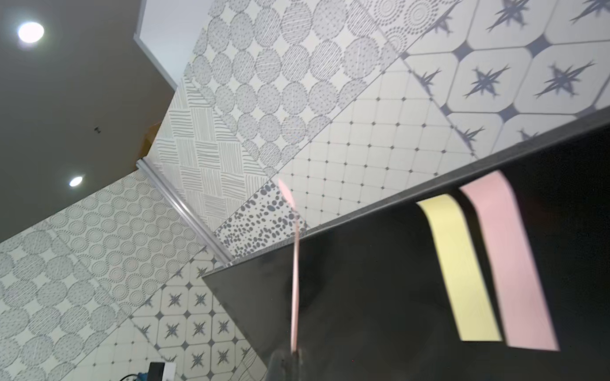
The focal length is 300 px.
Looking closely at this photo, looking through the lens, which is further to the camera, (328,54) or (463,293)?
(328,54)

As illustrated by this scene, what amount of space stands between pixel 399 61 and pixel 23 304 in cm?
96.2

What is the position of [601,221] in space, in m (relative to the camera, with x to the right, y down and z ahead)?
(0.125, 0.012, 0.133)

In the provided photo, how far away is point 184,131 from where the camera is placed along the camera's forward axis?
84.6cm

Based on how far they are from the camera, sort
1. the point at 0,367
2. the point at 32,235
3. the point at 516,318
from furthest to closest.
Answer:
the point at 32,235 → the point at 0,367 → the point at 516,318

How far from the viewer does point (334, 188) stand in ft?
2.27

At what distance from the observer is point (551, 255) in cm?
15.2

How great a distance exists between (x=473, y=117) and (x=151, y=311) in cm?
90.9

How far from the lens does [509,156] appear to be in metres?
0.14

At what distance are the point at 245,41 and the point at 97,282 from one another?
71.0 centimetres

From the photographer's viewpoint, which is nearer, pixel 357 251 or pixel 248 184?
pixel 357 251

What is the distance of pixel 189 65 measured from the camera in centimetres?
71.9

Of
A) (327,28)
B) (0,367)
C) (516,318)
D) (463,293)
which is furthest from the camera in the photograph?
(0,367)

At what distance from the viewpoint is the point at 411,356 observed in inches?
10.52

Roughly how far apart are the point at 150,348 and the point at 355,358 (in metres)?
0.71

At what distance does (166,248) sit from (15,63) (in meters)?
1.73

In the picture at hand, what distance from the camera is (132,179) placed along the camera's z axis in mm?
960

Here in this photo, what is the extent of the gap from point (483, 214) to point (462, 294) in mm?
42

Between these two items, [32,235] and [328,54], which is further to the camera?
[32,235]

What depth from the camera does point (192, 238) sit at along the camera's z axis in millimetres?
1012

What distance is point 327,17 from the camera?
522 mm

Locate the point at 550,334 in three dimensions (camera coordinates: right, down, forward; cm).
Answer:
(10.1, 5.6, 12.8)

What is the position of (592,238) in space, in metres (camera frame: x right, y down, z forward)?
(0.126, 0.020, 0.138)
